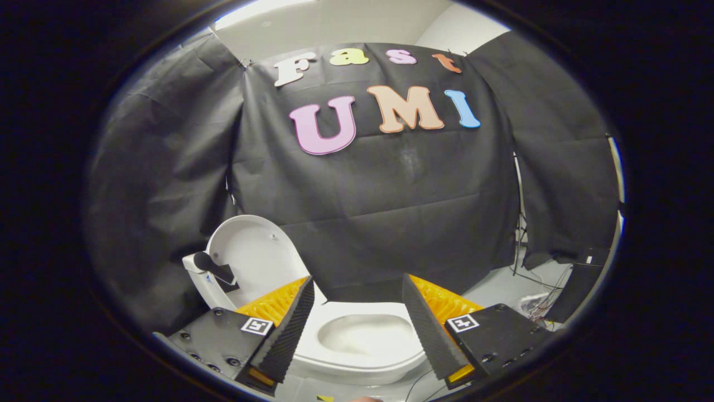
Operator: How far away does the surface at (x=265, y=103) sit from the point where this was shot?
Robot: 732 mm
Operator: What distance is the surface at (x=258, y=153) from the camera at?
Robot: 747 mm
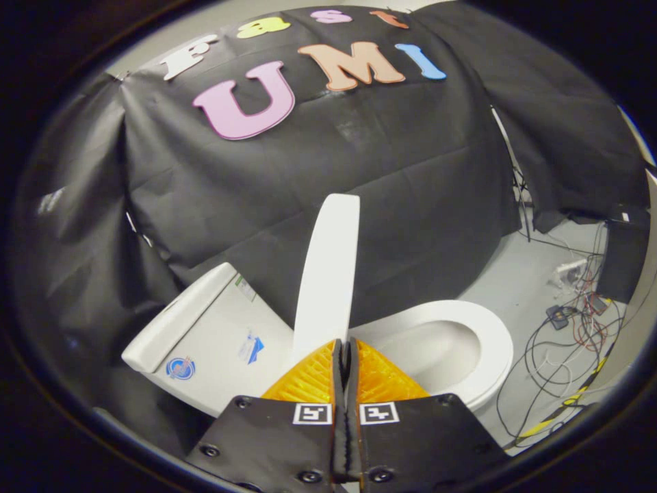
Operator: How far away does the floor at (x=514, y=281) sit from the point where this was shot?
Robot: 708 mm
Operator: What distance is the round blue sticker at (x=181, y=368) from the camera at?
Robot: 214 mm
